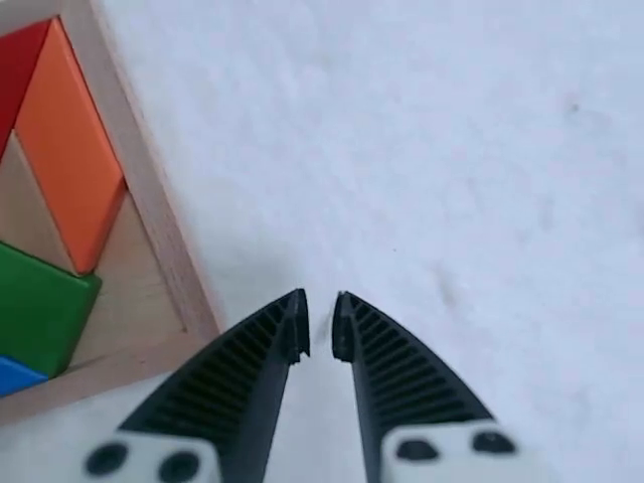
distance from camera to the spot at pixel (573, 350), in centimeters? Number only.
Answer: 16.2
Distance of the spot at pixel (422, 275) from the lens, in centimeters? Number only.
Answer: 15.7
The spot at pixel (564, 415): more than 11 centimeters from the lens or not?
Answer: Yep.
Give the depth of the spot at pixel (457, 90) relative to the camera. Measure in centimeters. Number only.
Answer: 14.6
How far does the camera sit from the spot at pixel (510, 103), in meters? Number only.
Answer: 0.147
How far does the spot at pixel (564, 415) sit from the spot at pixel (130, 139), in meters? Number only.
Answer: 0.180
